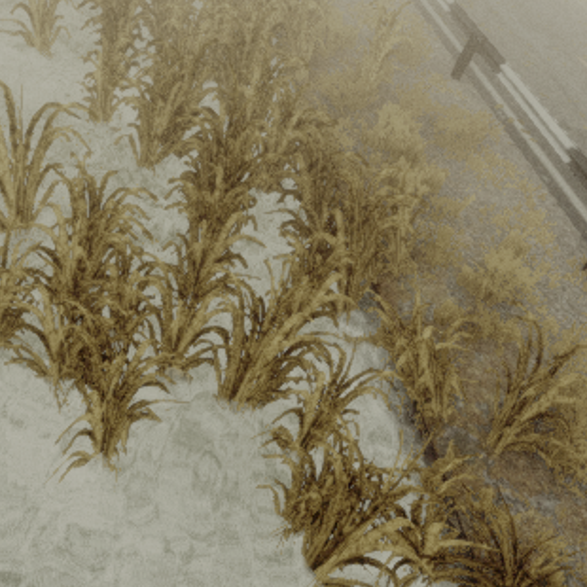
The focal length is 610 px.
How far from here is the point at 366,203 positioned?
19.8ft

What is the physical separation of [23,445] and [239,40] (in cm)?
580

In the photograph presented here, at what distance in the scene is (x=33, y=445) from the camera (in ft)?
16.5

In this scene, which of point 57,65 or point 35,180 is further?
point 57,65

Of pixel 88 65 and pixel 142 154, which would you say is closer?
pixel 142 154

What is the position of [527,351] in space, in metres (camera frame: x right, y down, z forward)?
(1.84, 0.42, 4.77)

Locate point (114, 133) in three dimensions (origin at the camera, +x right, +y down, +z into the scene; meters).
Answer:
(-2.28, -2.09, 7.67)

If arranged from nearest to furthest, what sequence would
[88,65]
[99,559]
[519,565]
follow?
[519,565]
[99,559]
[88,65]

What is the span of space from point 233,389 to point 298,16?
5969 millimetres

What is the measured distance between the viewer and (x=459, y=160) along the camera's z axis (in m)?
8.86

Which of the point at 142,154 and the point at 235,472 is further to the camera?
the point at 142,154

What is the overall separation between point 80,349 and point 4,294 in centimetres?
71

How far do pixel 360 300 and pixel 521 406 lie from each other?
2219mm

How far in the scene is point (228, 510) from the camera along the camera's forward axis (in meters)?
5.16

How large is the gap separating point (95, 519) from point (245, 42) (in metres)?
5.57

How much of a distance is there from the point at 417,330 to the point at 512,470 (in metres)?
1.63

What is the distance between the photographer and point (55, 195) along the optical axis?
6.73m

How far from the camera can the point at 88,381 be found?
5123mm

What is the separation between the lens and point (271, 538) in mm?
5124

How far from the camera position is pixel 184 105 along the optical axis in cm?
661

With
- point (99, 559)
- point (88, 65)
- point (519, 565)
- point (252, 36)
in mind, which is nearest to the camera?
point (519, 565)

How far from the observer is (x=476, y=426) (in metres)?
5.80

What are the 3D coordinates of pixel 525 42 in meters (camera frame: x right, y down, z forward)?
(5.34, -5.78, 12.94)
